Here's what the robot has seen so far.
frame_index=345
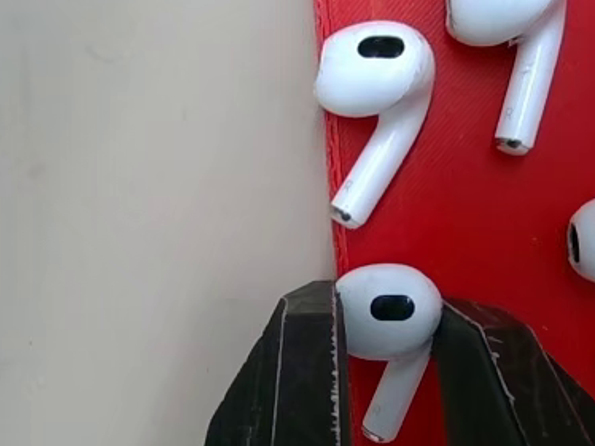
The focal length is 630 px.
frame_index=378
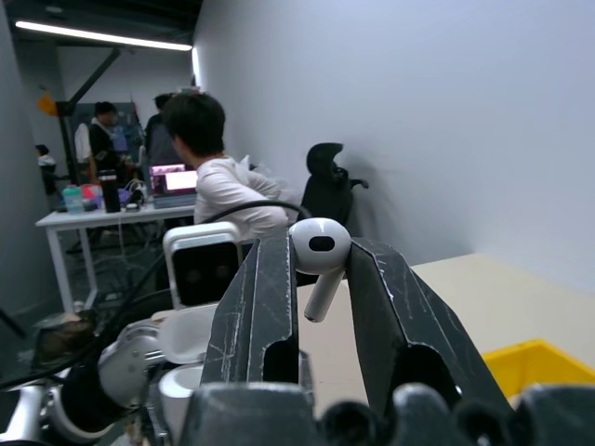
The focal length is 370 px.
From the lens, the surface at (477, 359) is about 6 cm away.
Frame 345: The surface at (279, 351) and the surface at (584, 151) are 6 cm apart.
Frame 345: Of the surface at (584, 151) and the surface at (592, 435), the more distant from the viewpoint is the surface at (584, 151).
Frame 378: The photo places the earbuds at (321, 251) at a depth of 10 cm.
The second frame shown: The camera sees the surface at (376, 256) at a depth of 8 cm.
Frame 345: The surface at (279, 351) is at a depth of 7 cm.
